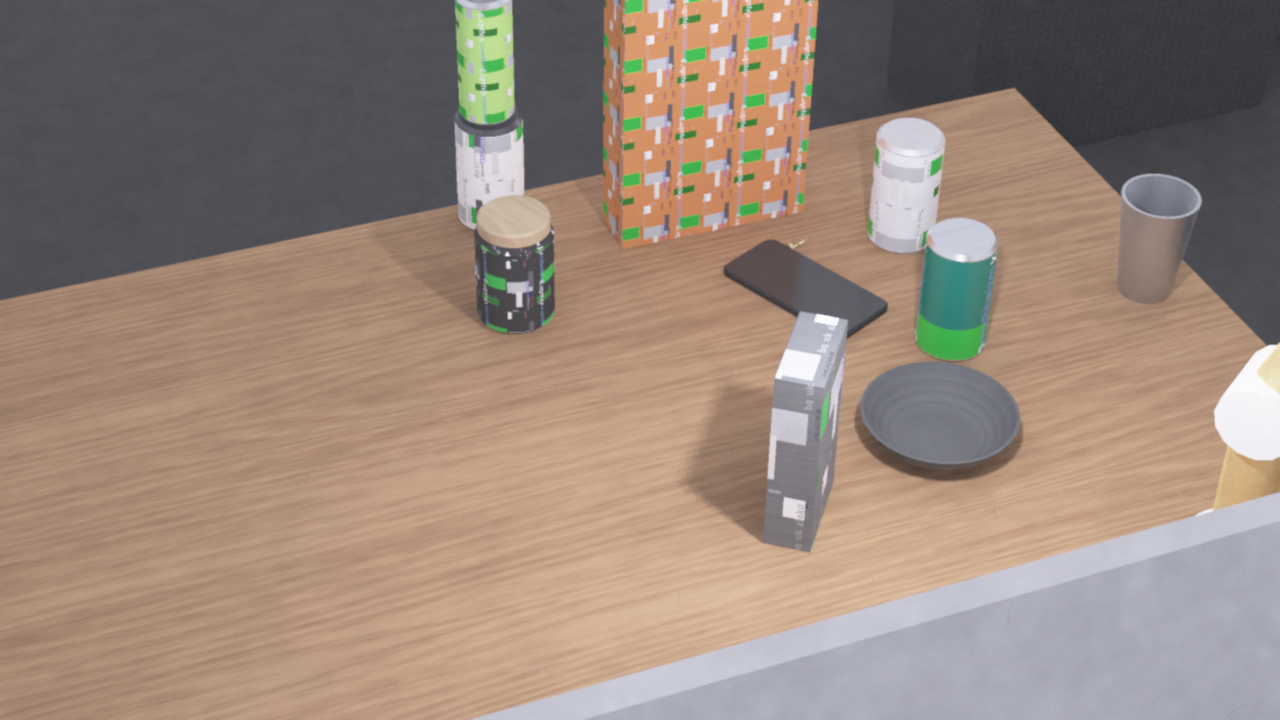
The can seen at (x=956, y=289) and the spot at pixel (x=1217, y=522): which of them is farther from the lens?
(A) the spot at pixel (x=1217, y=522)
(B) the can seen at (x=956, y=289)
B

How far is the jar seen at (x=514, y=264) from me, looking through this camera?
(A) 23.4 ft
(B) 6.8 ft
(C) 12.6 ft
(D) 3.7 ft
B

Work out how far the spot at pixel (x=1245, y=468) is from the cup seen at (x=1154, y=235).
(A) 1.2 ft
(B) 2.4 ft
A

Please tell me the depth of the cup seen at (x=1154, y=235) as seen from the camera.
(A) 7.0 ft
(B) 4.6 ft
A

